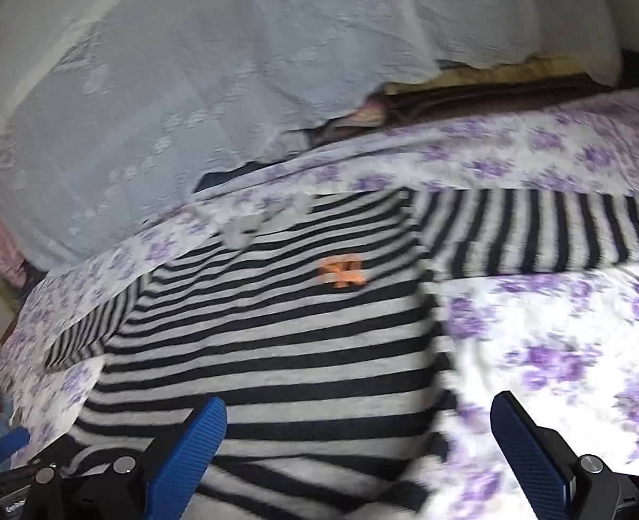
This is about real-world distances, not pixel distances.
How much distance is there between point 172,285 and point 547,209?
1.630ft

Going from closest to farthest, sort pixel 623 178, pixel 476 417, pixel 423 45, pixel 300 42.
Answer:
pixel 476 417 → pixel 623 178 → pixel 423 45 → pixel 300 42

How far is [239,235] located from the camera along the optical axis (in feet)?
1.590

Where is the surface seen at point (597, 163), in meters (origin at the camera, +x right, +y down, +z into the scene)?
(0.347, -0.141, 0.298)

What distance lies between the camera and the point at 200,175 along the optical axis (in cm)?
74.0

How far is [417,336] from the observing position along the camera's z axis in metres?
0.219

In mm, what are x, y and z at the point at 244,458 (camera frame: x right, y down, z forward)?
(-54, 128, 186)

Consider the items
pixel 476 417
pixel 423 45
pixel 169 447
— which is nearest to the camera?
pixel 169 447

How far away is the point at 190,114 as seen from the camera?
0.655 m

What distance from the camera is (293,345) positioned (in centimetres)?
25.7

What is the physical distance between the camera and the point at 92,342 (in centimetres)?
40.9

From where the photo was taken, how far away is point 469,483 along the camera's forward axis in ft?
0.421

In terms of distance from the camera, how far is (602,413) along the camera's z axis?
0.118m

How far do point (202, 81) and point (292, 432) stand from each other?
2.283 ft

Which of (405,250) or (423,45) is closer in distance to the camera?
(405,250)

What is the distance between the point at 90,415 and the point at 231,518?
263 millimetres

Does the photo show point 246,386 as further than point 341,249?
No

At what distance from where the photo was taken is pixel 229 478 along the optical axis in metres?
0.167

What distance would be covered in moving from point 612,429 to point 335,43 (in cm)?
65.4

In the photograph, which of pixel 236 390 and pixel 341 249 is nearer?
pixel 236 390

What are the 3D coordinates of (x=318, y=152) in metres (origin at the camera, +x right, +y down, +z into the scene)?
(-0.005, -0.175, 0.518)

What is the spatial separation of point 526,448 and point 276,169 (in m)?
0.544

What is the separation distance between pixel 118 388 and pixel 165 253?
0.299 metres
